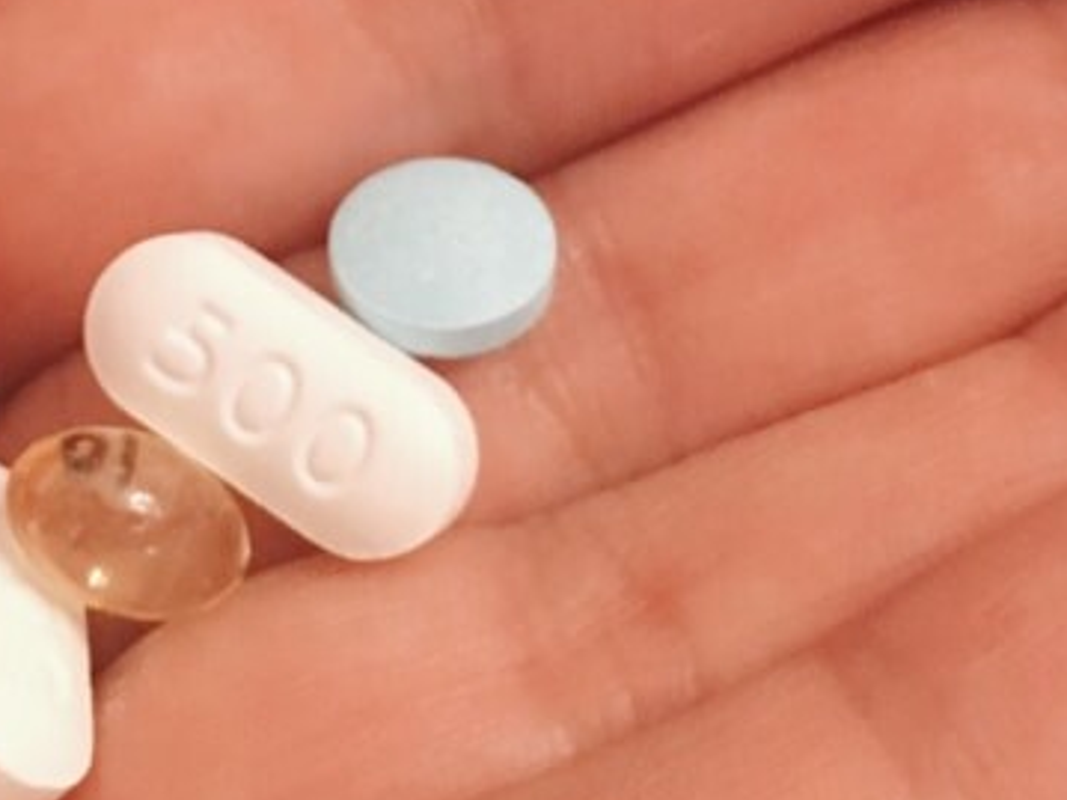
Operator: Can the hand, opened 0.021 metres, get around the white capsule-shaped tablet at (280, 394)?
Options: Yes | No
Robot: Yes
Operator: Any idea how far the white capsule-shaped tablet at (280, 394) is from the blue round tablet at (444, 257)?
Robot: 0.010 metres.
Operator: Distance of the blue round tablet at (444, 257) from the lens?
Options: 0.177 metres | 1.573 metres | 0.367 metres | 0.760 metres
Robot: 0.177 metres
Operator: How far away from the viewer does the white capsule-shaped tablet at (280, 394) sit?
Options: 0.108 metres | 0.173 metres | 0.444 metres | 0.277 metres
Robot: 0.173 metres
Operator: For the amber gel capsule, is its width over 0.02 metres?
Options: Yes | No
Robot: No
Operator: Find the depth of the amber gel capsule.
Options: 0.618 metres | 0.169 metres | 0.323 metres
Robot: 0.169 metres
